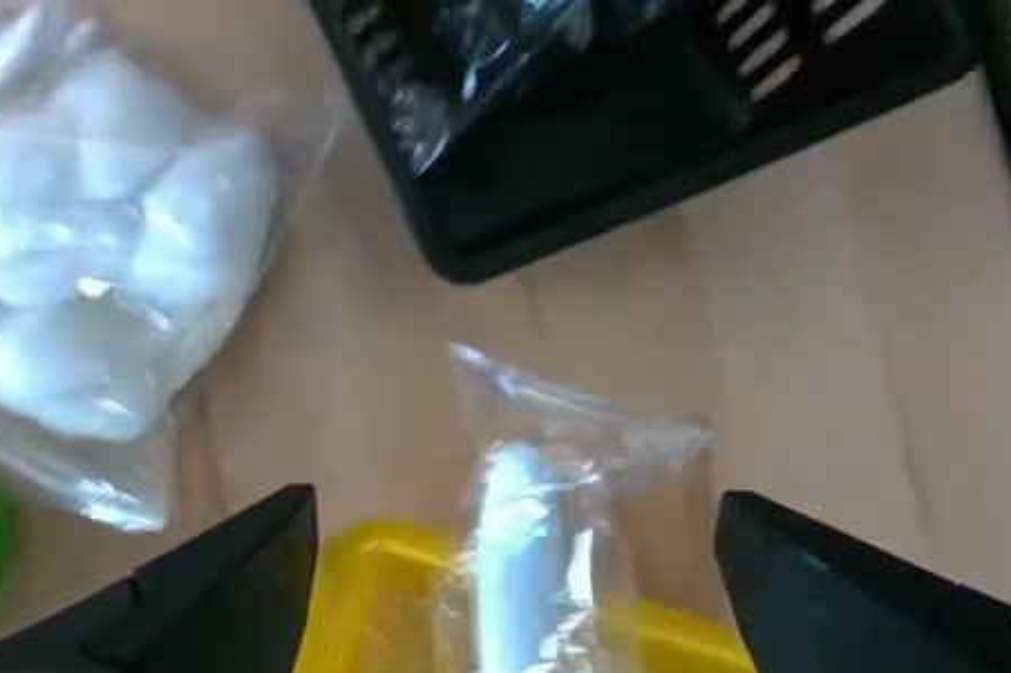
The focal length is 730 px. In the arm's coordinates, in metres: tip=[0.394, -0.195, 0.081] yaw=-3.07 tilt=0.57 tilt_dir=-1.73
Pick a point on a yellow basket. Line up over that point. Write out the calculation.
Yellow basket: at (383, 586)
Spot straight below the gripper: (460, 542)
Error right in the image: about -0.018 m
Error up in the image: about -0.010 m
Image right, in the arm's axes = (cos(yaw), sin(yaw)) = (cos(-3.07), sin(-3.07)) = (-0.997, -0.072)
Image up, in the arm's axes = (-sin(yaw), cos(yaw)) = (0.072, -0.997)
Move = error right * image right + error up * image up = -0.018 * (-0.997, -0.072) + (-0.010) * (0.072, -0.997) = (0.017, 0.011) m
Goal = tip + move = (0.394, -0.195) + (0.017, 0.011) = (0.411, -0.184) m
Distance to move = sqrt(0.017^2 + 0.011^2) = 0.02025 m
Lined up before moving (within 0.02 m)? 0.02025 >= 0.02, so no
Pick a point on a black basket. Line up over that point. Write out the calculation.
Black basket: at (631, 90)
Spot straight below the gripper: (460, 542)
Error right in the image: about 0.033 m
Error up in the image: about 0.099 m
Image right, in the arm's axes = (cos(yaw), sin(yaw)) = (cos(-3.07), sin(-3.07)) = (-0.997, -0.072)
Image up, in the arm's axes = (-sin(yaw), cos(yaw)) = (0.072, -0.997)
Move = error right * image right + error up * image up = 0.033 * (-0.997, -0.072) + 0.099 * (0.072, -0.997) = (-0.026, -0.101) m
Goal = tip + move = (0.394, -0.195) + (-0.026, -0.101) = (0.368, -0.296) m
Distance to move = sqrt((-0.026)^2 + (-0.101)^2) = 0.104 m
Lined up before moving (within 0.02 m)? 0.104 >= 0.02, so no
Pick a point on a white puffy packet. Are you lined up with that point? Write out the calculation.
White puffy packet: at (48, 256)
Spot straight below the gripper: (460, 542)
Error right in the image: about -0.083 m
Error up in the image: about 0.052 m
Image right, in the arm's axes = (cos(yaw), sin(yaw)) = (cos(-3.07), sin(-3.07)) = (-0.997, -0.072)
Image up, in the arm's axes = (-sin(yaw), cos(yaw)) = (0.072, -0.997)
Move = error right * image right + error up * image up = -0.083 * (-0.997, -0.072) + 0.052 * (0.072, -0.997) = (0.086, -0.046) m
Goal = tip + move = (0.394, -0.195) + (0.086, -0.046) = (0.480, -0.241) m
Distance to move = sqrt(0.086^2 + (-0.046)^2) = 0.098 m
Lined up (within 0.02 m)? 0.098 >= 0.02, so no
